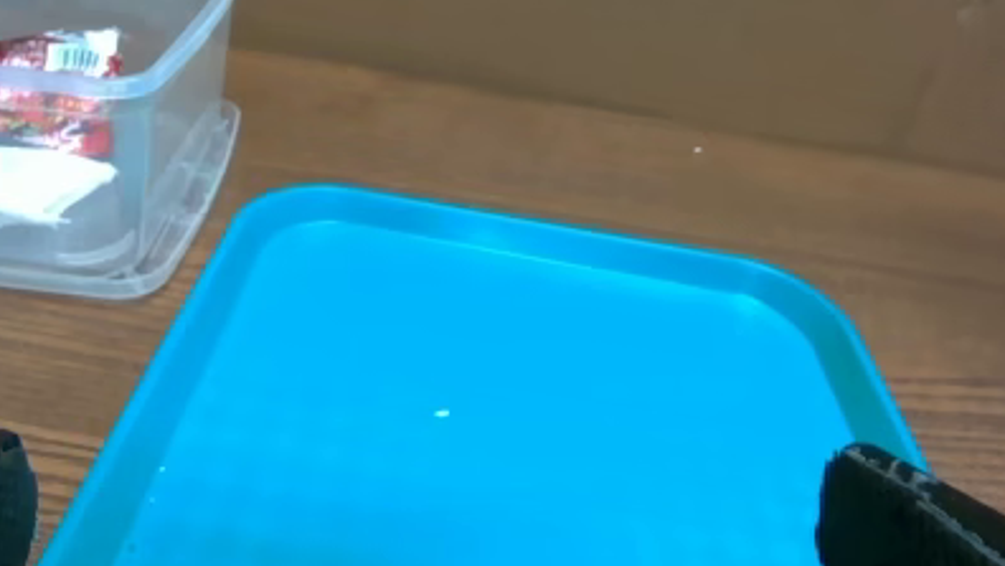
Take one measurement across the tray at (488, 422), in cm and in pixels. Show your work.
True size ≈ 30.9 cm
Edges: (125, 413), (897, 413)
Size in pixels = 897 - 125 = 772 px
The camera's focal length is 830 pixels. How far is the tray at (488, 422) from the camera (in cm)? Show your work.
Depth = focal length × true size / size in pixels = 830 × 30.9 / 772 = 33.2 cm
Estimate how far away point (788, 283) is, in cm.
41.6
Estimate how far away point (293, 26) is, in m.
0.602
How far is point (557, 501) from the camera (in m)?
0.299
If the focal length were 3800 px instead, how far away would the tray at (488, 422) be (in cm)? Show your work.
Depth = focal length × true size / size in pixels = 3800 × 30.9 / 772 = 152.1 cm
